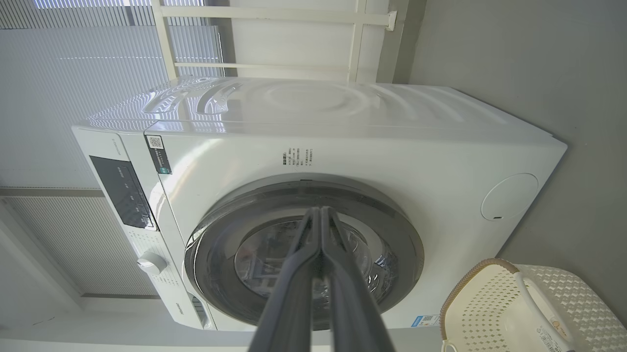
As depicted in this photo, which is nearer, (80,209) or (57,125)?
(57,125)

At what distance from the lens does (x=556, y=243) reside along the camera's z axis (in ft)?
1.280

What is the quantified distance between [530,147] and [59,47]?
1500 millimetres

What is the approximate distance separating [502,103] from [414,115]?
262 millimetres

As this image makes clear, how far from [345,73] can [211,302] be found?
36.94 inches

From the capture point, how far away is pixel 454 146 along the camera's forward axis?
1.127 feet

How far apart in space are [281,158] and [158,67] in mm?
921

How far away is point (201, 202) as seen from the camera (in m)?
0.392

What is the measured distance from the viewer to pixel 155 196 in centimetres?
39.0

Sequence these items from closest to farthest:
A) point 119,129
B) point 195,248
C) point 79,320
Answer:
point 119,129
point 195,248
point 79,320

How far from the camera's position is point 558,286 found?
0.301m

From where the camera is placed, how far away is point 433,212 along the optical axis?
0.416 metres

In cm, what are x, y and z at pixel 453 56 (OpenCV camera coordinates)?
(40.2, -34.1, 67.3)

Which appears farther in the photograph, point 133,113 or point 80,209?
point 80,209

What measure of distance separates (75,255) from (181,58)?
4.658 ft

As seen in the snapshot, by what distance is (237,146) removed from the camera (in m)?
0.338

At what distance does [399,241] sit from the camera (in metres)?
0.392

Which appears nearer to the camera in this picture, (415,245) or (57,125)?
(415,245)

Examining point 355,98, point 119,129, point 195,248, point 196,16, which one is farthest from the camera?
point 196,16

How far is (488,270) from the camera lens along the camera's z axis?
1.369 ft

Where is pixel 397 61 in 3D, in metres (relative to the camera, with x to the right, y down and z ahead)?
(0.316, -0.431, 0.894)

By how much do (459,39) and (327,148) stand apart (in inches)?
23.68

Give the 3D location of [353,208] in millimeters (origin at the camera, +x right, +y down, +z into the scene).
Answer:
(59, 49, 353)
